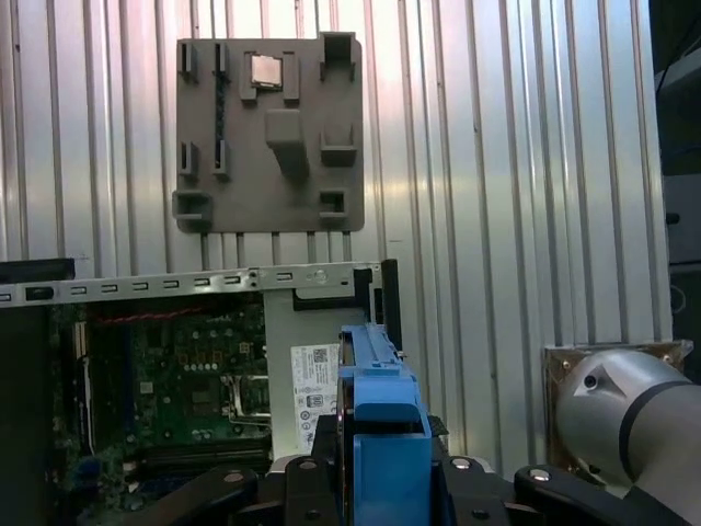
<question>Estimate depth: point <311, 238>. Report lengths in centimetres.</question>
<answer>49.1 centimetres</answer>
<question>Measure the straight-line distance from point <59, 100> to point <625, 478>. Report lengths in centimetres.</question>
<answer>71.2 centimetres</answer>
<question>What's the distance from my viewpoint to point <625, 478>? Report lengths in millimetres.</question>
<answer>410 millimetres</answer>
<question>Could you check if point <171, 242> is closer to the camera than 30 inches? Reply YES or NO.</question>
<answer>YES</answer>
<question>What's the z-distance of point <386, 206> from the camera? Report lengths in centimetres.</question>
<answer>49.5 centimetres</answer>
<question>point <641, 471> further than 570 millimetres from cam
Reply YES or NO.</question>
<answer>NO</answer>
